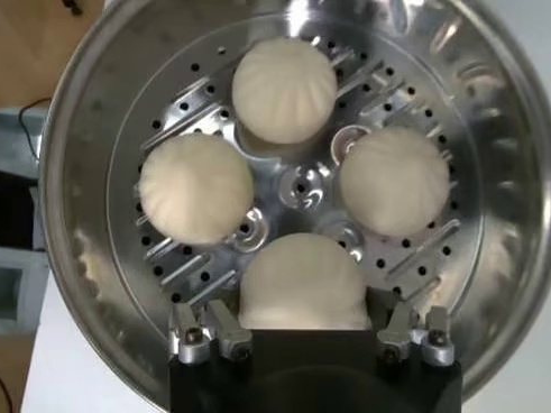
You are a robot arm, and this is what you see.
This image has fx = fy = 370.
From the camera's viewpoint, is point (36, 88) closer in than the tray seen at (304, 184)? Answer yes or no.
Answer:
No.
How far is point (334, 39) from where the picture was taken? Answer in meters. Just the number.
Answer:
0.291
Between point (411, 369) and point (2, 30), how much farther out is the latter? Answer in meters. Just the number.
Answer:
1.079
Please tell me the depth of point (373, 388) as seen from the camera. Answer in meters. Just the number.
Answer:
0.128
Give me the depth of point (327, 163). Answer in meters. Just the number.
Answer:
0.278
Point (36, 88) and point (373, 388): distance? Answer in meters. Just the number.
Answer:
1.415
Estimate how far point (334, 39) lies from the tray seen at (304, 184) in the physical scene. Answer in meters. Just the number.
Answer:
0.120
